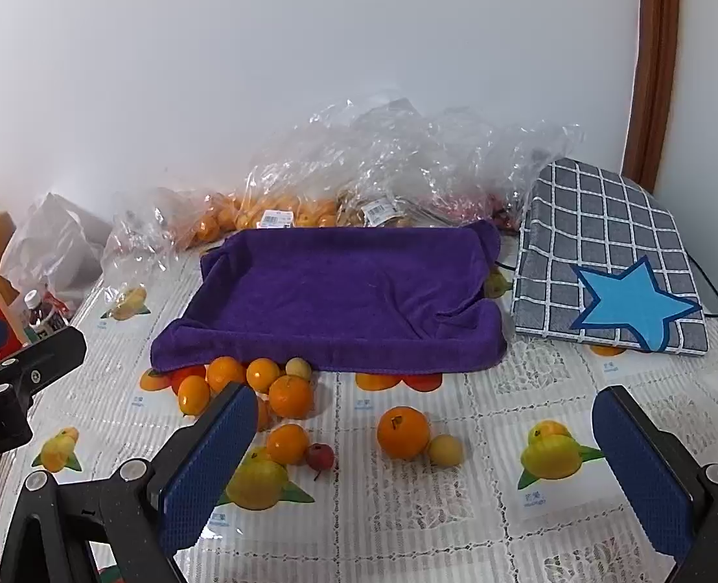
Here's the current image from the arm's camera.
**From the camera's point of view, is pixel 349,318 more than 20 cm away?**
Yes

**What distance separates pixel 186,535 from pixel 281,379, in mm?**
About 283 mm

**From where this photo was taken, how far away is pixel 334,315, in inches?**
About 18 in

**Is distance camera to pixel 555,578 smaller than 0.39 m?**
Yes

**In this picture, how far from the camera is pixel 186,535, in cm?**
About 7 cm

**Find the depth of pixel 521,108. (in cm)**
About 58 cm

